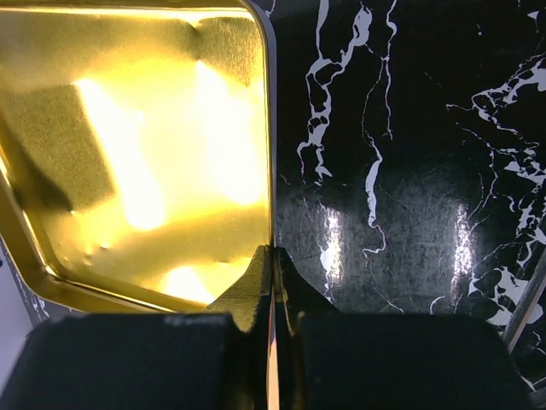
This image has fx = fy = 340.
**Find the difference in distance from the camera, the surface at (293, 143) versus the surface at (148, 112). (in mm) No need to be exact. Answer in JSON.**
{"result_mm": 89}

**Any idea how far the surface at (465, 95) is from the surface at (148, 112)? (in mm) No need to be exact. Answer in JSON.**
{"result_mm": 170}

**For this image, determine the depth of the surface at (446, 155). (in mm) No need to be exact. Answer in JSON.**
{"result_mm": 199}

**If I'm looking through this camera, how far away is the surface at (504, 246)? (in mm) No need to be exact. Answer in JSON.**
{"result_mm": 199}

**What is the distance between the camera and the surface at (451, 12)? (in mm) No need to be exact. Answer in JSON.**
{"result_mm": 176}

